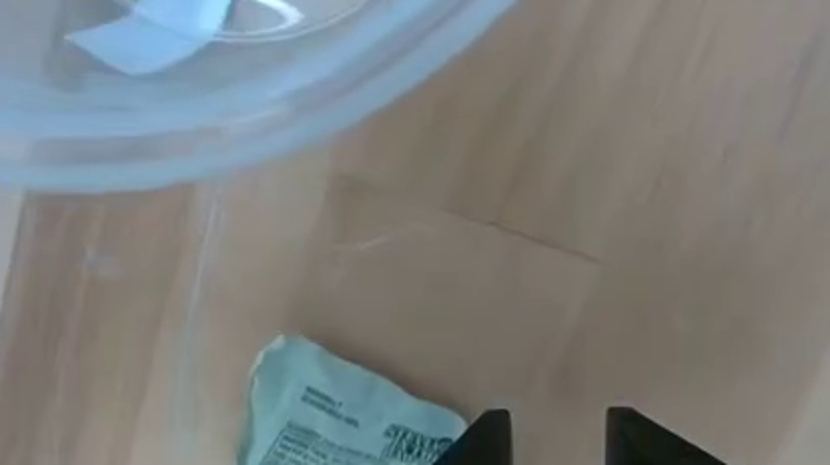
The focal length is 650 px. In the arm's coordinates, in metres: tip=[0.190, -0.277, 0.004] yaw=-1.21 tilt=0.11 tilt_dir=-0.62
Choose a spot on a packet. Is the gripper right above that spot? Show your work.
Packet: at (341, 451)
Spot straight below the gripper: (545, 403)
Offset right in the image ≈ -0.037 m
Offset up in the image ≈ -0.006 m
Image right, in the arm's axes = (cos(yaw), sin(yaw)) = (cos(-1.21), sin(-1.21)) = (0.353, -0.936)
Image up, in the arm's axes = (-sin(yaw), cos(yaw)) = (0.936, 0.353)
Move = offset right · image right + offset up · image up = -0.037 · (0.353, -0.936) + (-0.006) · (0.936, 0.353) = (-0.019, 0.033) m
Goal = tip + move = (0.190, -0.277) + (-0.019, 0.033) = (0.171, -0.244) m
Length of the move = √((-0.019)² + 0.033²) = 0.038 m
Lined up (within 0.02 m)? 0.038 ≥ 0.02, so no
